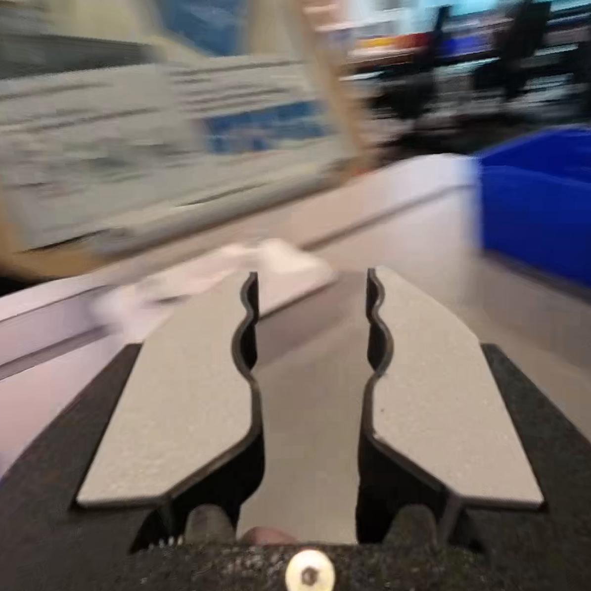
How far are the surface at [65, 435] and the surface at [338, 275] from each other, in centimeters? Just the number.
40.2
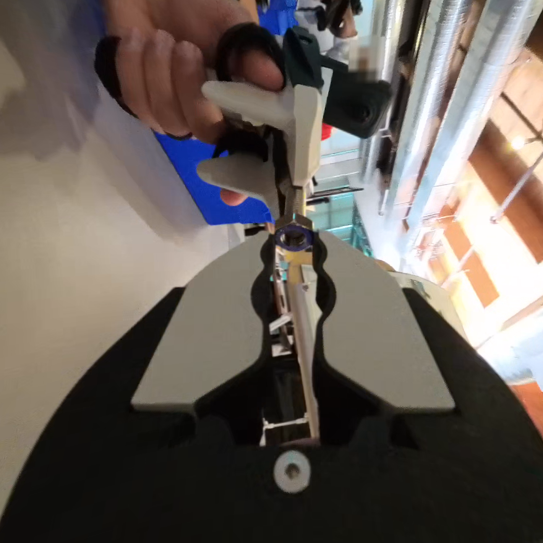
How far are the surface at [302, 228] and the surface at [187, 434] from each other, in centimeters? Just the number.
9.0
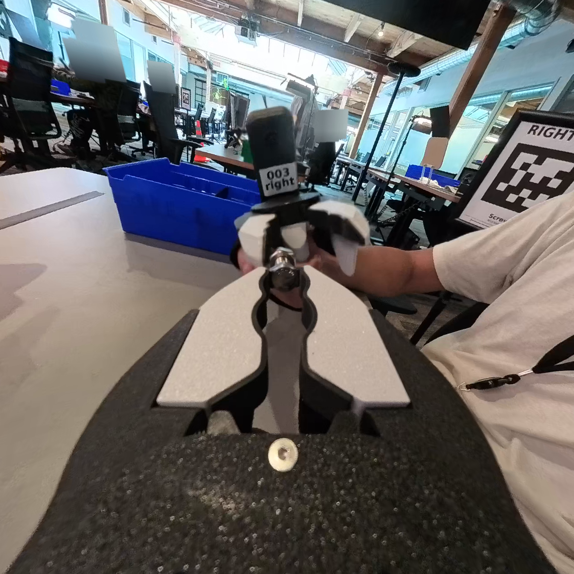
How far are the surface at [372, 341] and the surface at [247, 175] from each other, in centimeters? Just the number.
184.8
